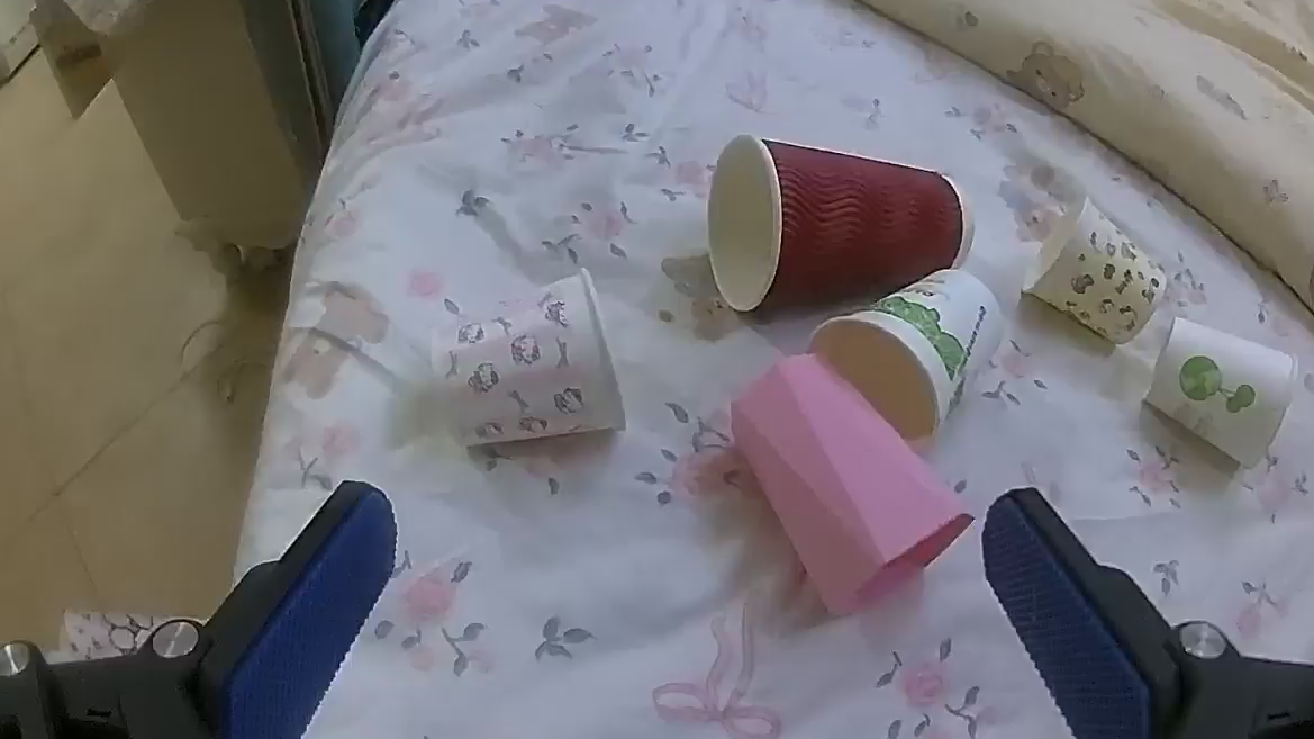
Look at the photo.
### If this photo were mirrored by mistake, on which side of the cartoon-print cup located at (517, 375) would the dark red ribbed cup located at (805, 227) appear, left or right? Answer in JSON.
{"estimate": "left"}

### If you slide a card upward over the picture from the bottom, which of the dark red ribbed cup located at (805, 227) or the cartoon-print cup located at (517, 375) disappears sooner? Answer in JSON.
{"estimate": "the cartoon-print cup"}

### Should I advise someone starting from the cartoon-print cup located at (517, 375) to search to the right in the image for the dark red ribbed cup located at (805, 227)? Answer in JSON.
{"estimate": "yes"}

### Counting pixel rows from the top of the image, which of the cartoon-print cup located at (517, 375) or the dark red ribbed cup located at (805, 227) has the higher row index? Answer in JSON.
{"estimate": "the cartoon-print cup"}

